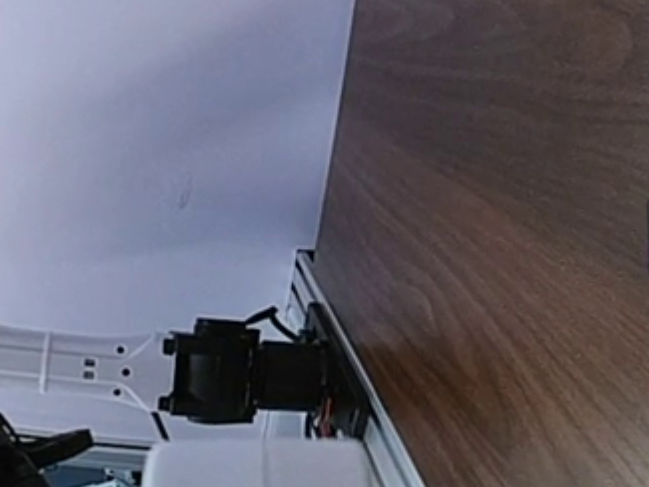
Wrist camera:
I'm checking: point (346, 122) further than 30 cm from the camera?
Yes
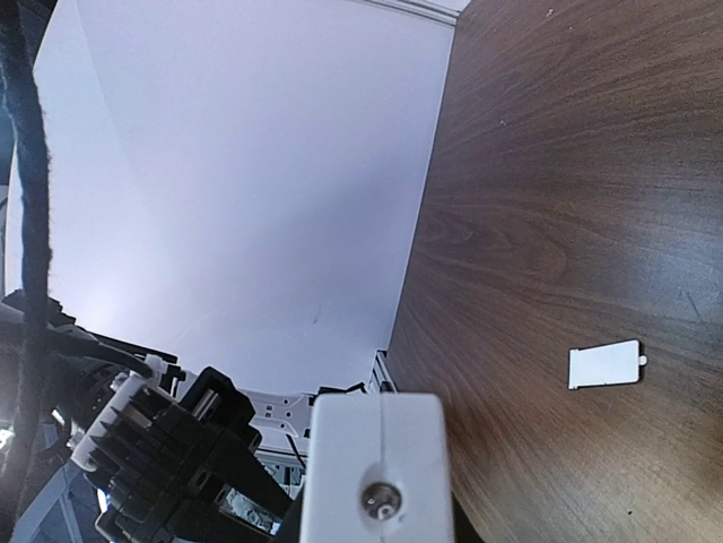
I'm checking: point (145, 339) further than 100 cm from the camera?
No
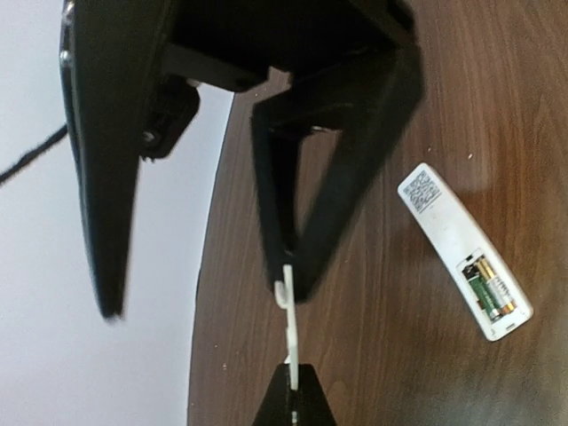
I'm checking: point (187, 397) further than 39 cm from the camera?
Yes
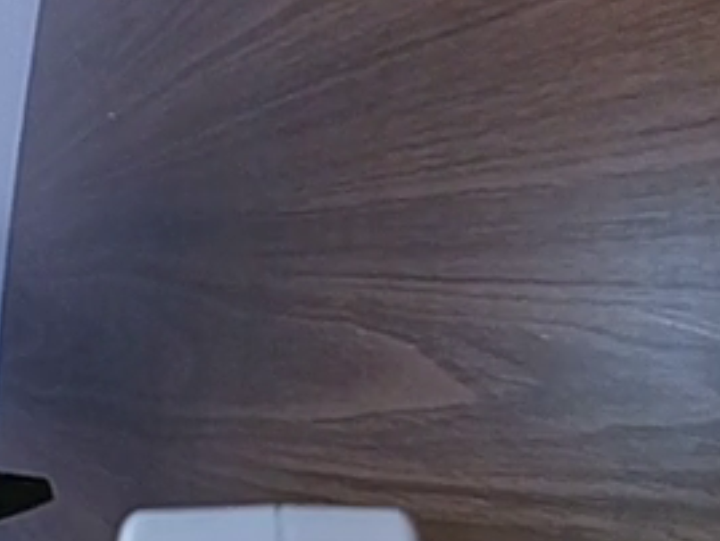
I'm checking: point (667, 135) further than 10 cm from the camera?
Yes
